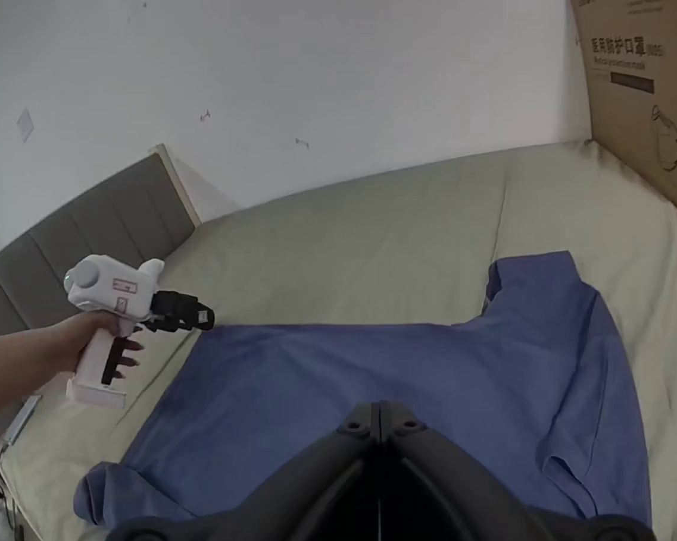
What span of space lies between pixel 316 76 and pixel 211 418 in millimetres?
962

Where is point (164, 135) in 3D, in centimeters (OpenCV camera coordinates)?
(-71.8, -54.1, 119.9)

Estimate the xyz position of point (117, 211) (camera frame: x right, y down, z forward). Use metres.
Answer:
(-0.764, -0.197, 0.999)

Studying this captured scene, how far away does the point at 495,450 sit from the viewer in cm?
24.0

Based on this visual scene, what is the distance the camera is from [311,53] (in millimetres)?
898

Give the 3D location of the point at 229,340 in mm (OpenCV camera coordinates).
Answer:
(-177, 112, 524)

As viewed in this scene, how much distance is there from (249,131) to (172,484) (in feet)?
3.548

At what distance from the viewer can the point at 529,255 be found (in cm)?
41.3

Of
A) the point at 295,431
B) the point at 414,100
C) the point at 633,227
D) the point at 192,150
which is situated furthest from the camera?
the point at 192,150

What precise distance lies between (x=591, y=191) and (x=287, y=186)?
96.1 centimetres

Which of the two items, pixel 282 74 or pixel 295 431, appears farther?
pixel 282 74

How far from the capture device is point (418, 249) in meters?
0.568

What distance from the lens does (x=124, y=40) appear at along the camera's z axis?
0.985 metres

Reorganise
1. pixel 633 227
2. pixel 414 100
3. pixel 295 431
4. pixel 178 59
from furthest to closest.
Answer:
pixel 178 59, pixel 414 100, pixel 633 227, pixel 295 431

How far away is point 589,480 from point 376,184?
0.880 m

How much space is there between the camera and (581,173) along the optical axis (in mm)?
609

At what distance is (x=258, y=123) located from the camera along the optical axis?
1077 millimetres

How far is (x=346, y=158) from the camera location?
107.0cm

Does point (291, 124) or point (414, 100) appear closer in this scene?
point (414, 100)

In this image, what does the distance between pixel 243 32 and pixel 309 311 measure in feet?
3.130

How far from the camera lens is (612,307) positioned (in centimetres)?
30.7

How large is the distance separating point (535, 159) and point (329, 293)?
2.144 ft

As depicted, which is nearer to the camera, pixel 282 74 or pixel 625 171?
pixel 625 171
